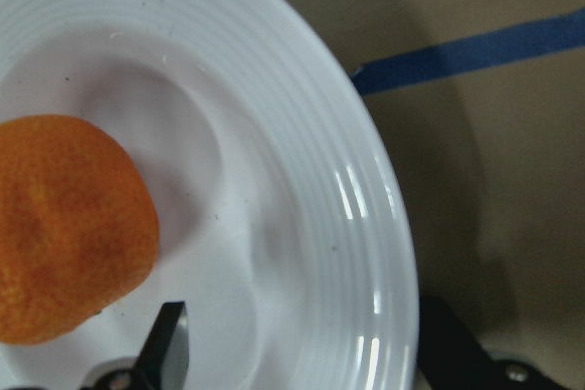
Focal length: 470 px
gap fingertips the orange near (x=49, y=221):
9 cm
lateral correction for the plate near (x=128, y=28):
Left
